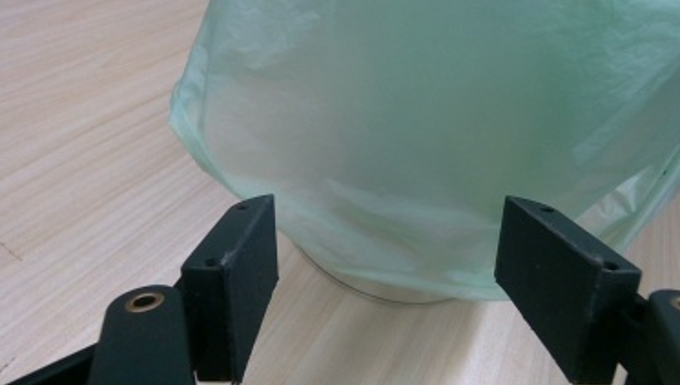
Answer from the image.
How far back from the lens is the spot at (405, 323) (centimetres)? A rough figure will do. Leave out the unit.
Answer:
20
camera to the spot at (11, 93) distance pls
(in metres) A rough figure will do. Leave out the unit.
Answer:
0.25
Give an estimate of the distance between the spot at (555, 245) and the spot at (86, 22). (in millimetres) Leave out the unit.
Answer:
372
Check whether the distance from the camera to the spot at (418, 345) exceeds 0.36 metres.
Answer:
no
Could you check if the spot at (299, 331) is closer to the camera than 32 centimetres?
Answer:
yes
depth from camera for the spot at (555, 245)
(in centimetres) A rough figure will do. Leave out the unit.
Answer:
8
